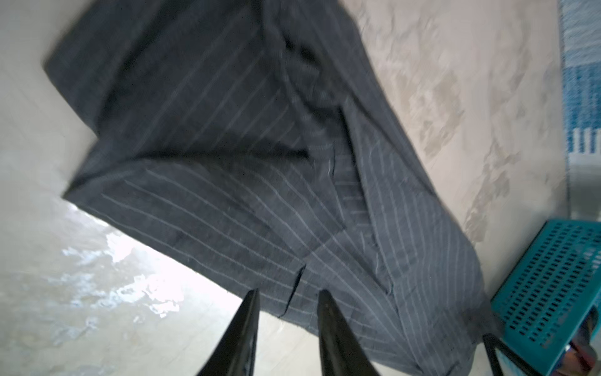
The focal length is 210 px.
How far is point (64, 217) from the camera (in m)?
0.128
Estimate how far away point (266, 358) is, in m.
0.222
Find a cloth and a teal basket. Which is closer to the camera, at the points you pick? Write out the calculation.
Cloth: pixel (251, 163), depth ≈ 15.6 cm
Teal basket: pixel (531, 306), depth ≈ 40.3 cm
Comparison: 15.6 < 40.3
Closer to the camera: cloth
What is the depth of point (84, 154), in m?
0.125
